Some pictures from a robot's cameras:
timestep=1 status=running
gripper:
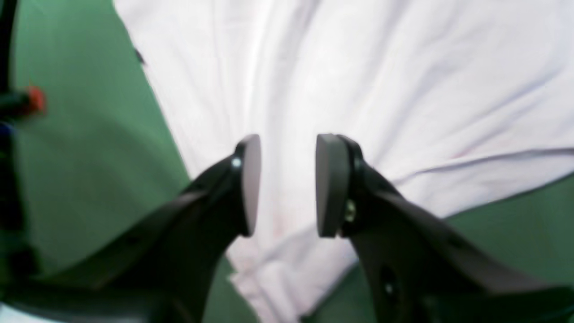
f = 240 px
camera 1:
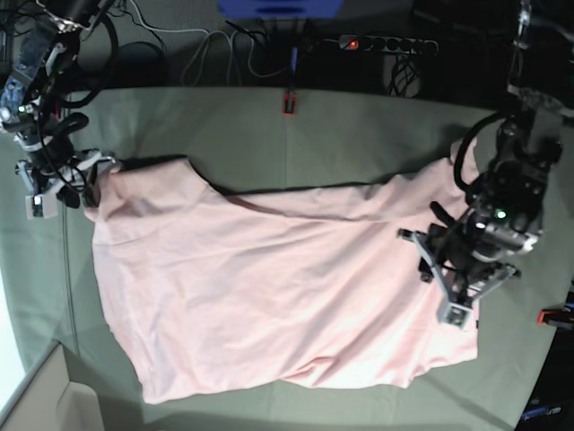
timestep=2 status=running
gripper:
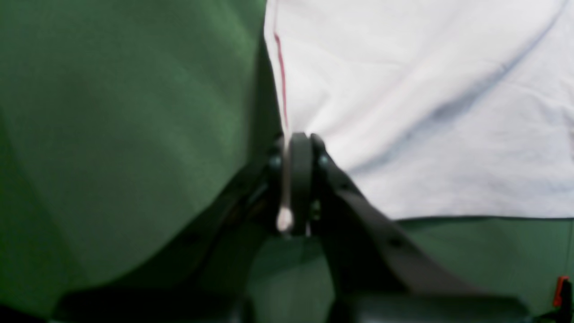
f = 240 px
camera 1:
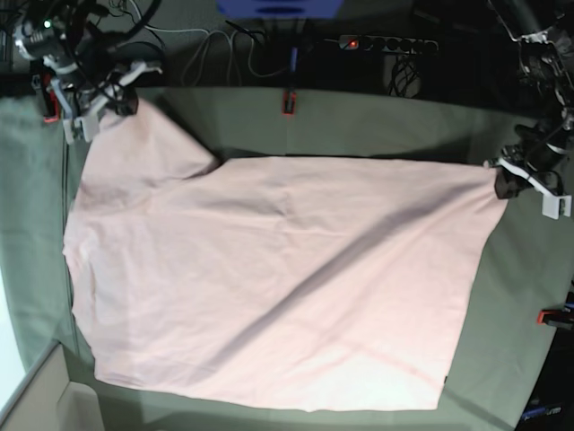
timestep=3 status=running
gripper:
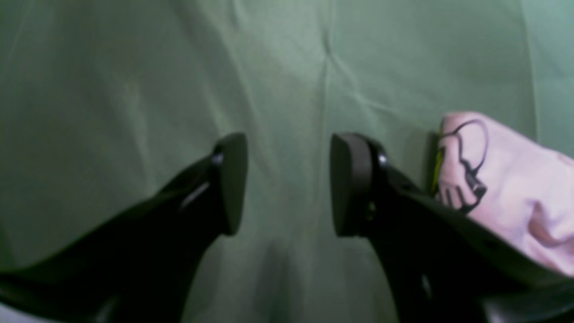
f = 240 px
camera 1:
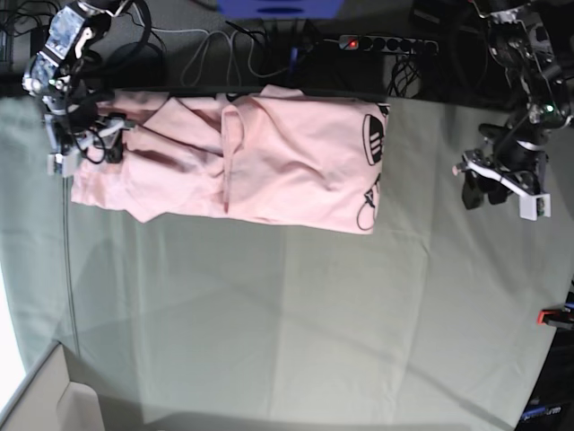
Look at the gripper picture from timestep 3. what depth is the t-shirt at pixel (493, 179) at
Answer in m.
0.195
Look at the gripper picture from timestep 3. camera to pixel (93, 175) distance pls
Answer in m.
0.168
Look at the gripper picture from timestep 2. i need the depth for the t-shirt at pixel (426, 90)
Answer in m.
0.189
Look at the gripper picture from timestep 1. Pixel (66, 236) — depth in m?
0.300
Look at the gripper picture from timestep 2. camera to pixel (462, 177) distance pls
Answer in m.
0.209
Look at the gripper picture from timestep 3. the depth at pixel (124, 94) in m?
0.180
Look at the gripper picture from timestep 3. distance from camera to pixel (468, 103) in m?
0.244
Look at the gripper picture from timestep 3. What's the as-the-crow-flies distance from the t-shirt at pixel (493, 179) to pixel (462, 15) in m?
0.186
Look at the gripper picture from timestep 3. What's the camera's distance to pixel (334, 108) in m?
0.210
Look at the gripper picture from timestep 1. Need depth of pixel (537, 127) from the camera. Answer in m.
0.210
